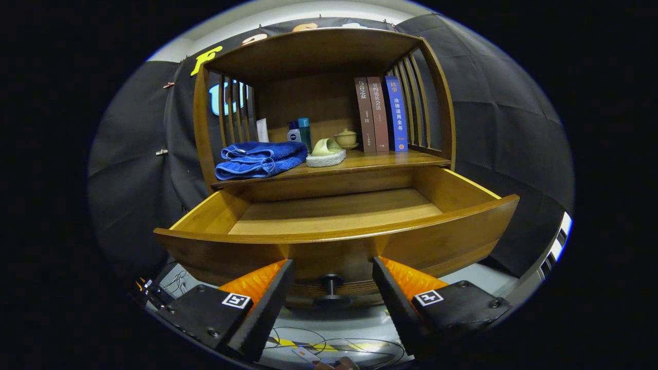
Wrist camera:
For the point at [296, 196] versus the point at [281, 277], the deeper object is the point at [296, 196].
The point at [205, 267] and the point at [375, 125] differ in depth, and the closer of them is the point at [205, 267].
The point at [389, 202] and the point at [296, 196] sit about 25 cm from each other.
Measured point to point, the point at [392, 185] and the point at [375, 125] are 20 cm apart.
